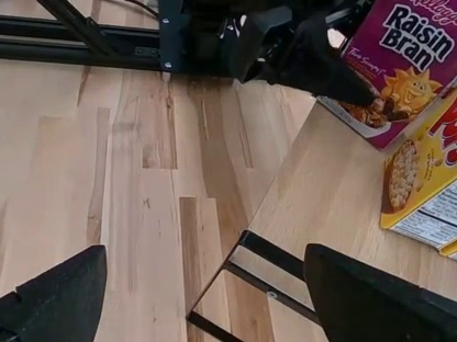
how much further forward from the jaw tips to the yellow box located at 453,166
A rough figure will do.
10 cm
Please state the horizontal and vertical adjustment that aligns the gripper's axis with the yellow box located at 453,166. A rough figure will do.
right 15 cm, up 0 cm
